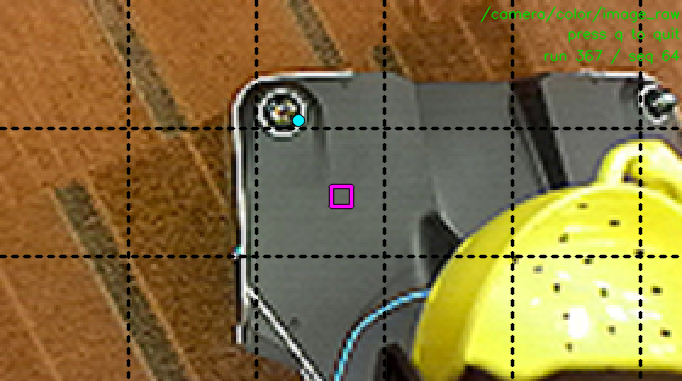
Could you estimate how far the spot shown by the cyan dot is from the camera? The spot shown by the cyan dot lies at roughly 18 inches from the camera.
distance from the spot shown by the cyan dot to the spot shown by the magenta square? Going straight from the spot shown by the cyan dot to the spot shown by the magenta square covers 4 inches.
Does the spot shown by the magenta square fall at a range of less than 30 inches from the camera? yes
